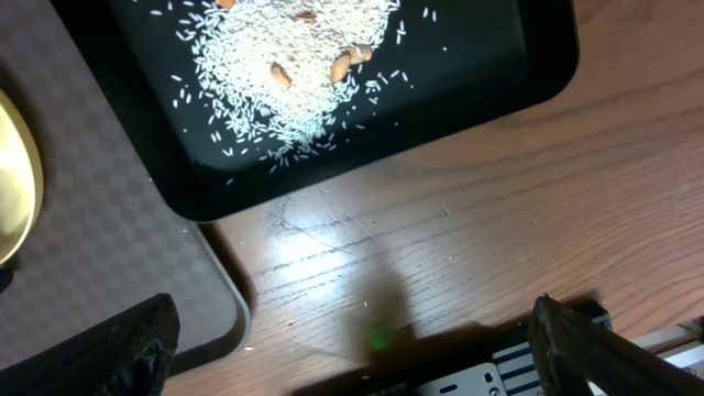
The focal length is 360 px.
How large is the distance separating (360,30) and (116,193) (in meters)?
0.22

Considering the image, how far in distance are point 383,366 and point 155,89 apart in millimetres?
302

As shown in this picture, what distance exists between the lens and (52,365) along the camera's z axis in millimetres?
62

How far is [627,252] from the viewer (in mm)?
303

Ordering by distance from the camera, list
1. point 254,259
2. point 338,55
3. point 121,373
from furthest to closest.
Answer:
point 254,259
point 338,55
point 121,373

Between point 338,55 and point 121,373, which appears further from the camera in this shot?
point 338,55

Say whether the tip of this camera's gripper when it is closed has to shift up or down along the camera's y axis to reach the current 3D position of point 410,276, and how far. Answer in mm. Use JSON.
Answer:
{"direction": "down", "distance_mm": 33}

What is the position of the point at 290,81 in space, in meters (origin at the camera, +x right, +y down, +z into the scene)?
(-0.040, -0.079, 0.245)

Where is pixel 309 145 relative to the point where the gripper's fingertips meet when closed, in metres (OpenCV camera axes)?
(-0.028, -0.072, 0.167)

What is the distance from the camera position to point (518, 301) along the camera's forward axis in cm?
31.7

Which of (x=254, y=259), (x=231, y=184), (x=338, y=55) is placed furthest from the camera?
(x=254, y=259)

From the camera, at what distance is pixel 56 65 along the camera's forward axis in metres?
0.24

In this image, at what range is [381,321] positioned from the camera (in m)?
0.32

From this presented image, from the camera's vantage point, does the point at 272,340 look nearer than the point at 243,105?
No

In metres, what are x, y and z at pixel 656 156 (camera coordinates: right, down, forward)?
(0.239, -0.031, 0.275)

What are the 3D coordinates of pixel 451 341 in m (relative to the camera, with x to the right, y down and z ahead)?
(0.095, 0.134, 0.329)

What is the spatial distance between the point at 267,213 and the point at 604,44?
272mm

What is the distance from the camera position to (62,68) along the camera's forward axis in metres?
0.24

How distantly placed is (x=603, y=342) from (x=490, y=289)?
0.840 feet

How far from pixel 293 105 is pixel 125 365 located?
0.671ft

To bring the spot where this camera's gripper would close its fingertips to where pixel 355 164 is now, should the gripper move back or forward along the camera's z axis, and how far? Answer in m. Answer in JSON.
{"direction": "forward", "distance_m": 0.145}

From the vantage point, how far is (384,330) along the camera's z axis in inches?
12.68

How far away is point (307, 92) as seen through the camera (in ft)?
0.81

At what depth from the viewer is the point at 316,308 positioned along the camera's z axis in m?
0.31

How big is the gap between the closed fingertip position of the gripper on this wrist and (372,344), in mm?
254

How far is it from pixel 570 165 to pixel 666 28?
108 millimetres

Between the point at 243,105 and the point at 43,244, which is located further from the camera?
the point at 43,244
